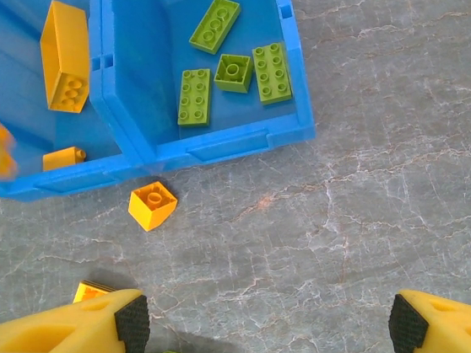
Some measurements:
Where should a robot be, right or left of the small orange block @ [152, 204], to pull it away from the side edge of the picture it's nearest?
right
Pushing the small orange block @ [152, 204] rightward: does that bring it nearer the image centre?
yes
